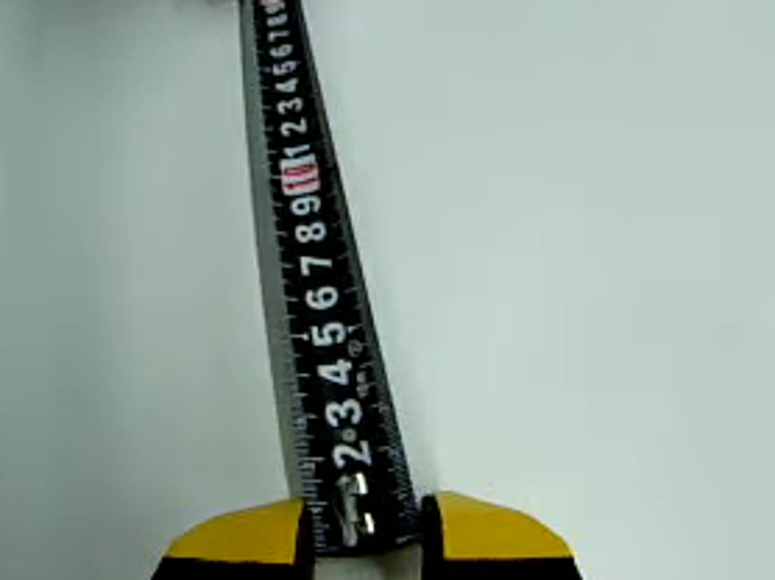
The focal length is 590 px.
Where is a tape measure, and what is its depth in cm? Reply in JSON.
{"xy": [335, 397], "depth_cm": 13.1}
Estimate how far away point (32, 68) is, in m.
0.22
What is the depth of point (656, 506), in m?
0.12
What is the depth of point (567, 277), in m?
0.16
